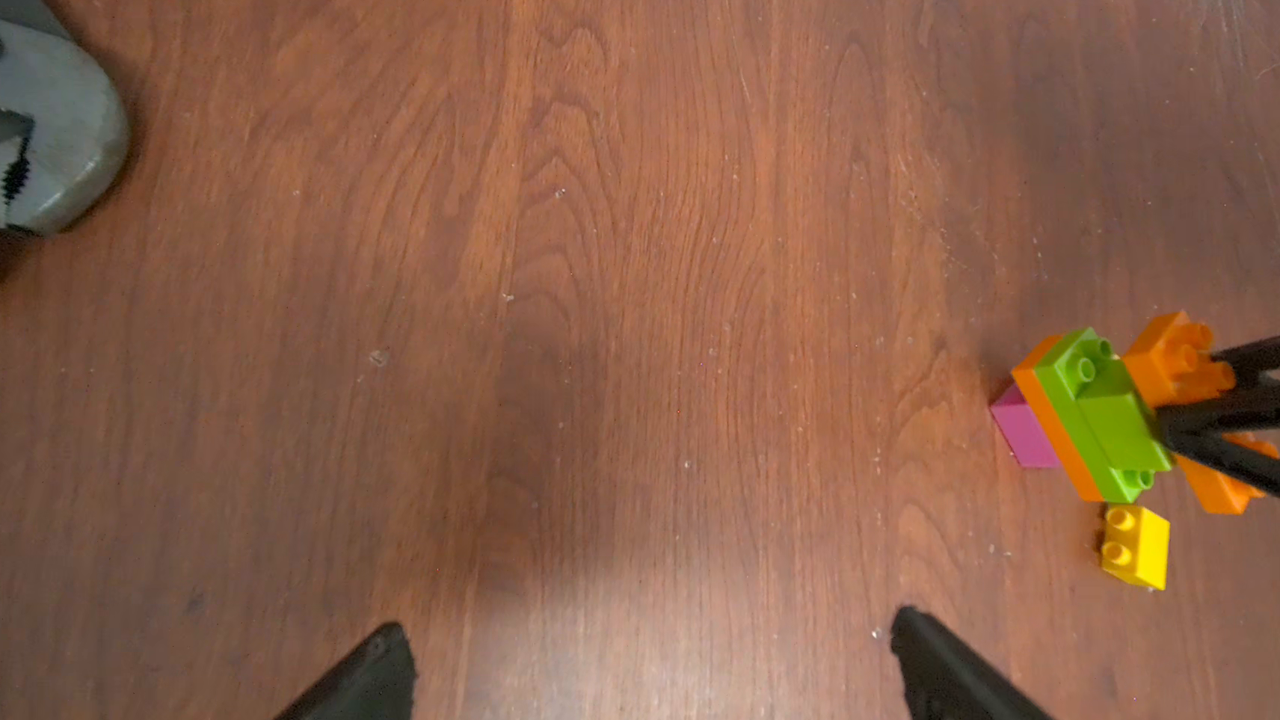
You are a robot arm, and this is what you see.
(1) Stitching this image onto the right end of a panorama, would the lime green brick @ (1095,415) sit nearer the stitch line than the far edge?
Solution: No.
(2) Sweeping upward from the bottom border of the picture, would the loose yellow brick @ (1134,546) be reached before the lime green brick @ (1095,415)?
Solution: Yes.
